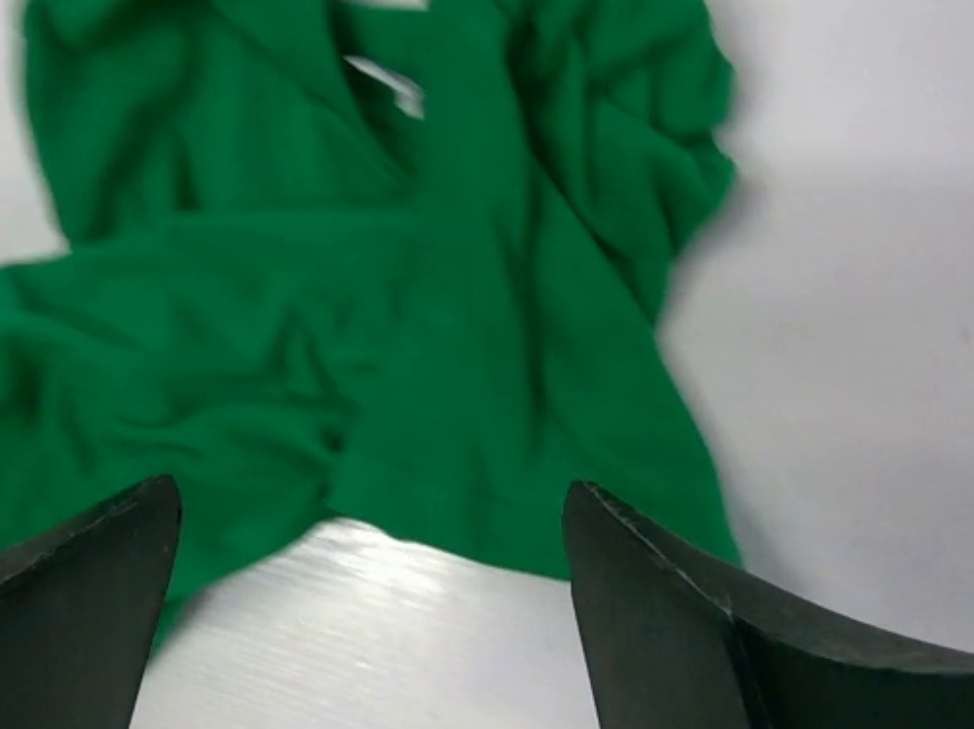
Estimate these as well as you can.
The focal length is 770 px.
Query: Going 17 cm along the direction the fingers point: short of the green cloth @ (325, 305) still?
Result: no
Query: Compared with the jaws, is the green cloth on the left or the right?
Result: left
